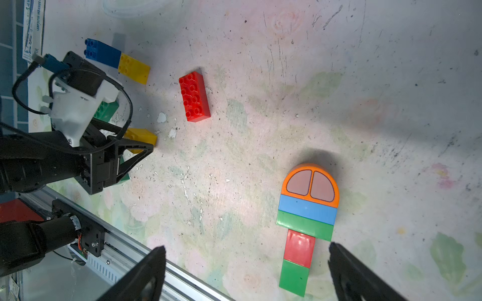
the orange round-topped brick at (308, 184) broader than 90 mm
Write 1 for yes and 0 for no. 0
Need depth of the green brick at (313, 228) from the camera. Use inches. 7.8
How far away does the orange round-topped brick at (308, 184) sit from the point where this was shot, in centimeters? 19.6
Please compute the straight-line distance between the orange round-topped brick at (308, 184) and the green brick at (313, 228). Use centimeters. 4.8
